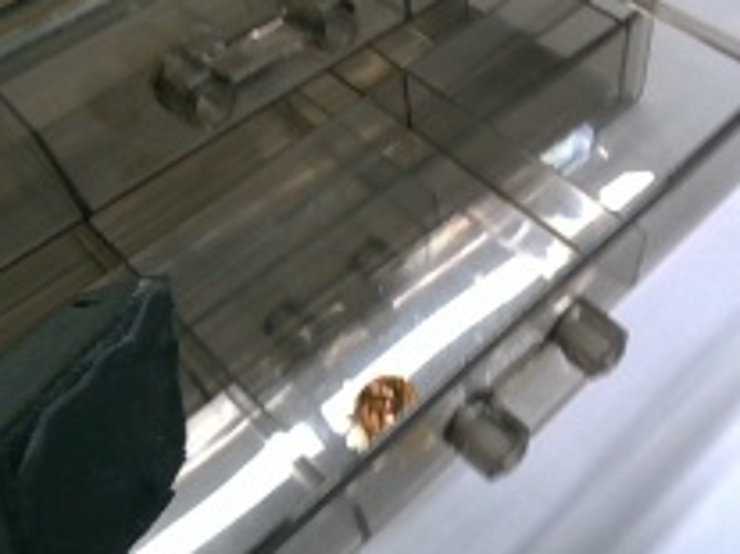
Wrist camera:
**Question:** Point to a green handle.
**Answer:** Green handle not visible.

**Question:** quick q: the two-post handle located at (x=534, y=391) under 7 centimetres from the cam? (yes/no)
**Answer:** No.

